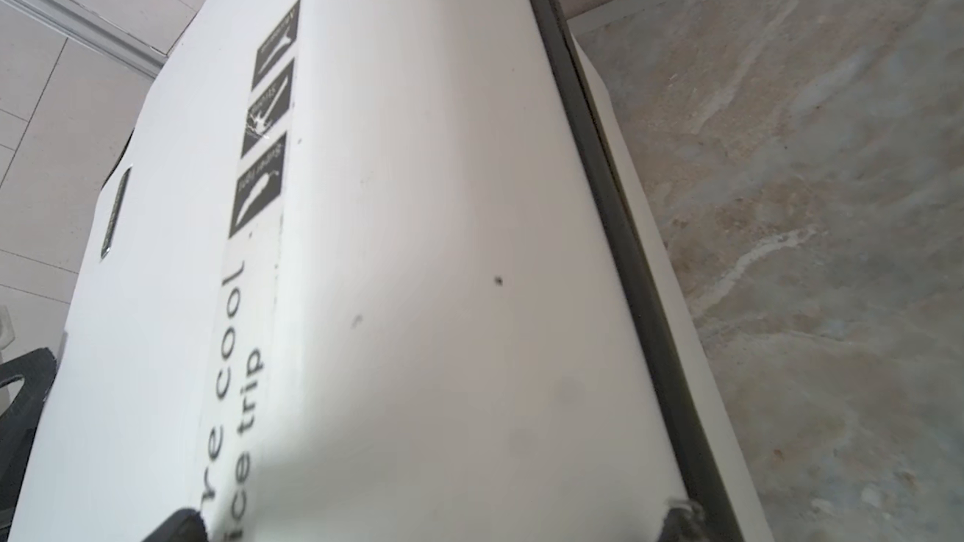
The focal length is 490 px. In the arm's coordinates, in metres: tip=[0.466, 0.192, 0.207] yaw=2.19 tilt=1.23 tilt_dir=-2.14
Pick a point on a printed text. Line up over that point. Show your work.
Printed text: at (236, 362)
Spot straight below the gripper: (412, 539)
Offset right in the image ~ -0.029 m
Offset up in the image ~ 0.034 m
Image right, in the arm's axes = (cos(yaw), sin(yaw)) = (cos(2.19), sin(2.19)) = (-0.580, 0.814)
Image up, in the arm's axes = (-sin(yaw), cos(yaw)) = (-0.814, -0.580)
Move = offset right * image right + offset up * image up = -0.029 * (-0.580, 0.814) + 0.034 * (-0.814, -0.580) = (-0.011, -0.043) m
Goal = tip + move = (0.466, 0.192) + (-0.011, -0.043) = (0.455, 0.149) m
Distance to move = sqrt((-0.011)**2 + (-0.043)**2) = 0.044 m
Lined up before moving (within 0.02 m)? 0.044 >= 0.02, so no
